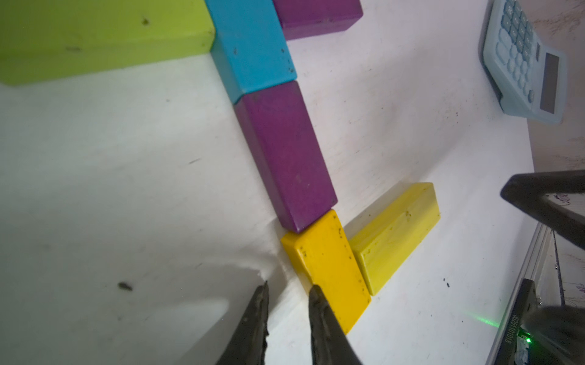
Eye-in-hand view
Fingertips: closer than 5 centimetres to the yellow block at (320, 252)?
Yes.
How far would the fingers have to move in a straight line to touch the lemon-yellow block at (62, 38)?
4.4 inches.
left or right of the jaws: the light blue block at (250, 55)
Left.
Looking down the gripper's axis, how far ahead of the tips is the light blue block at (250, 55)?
1.2 inches.
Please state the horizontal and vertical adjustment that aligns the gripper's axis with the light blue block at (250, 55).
Left by 0.6 inches, up by 3.6 inches.
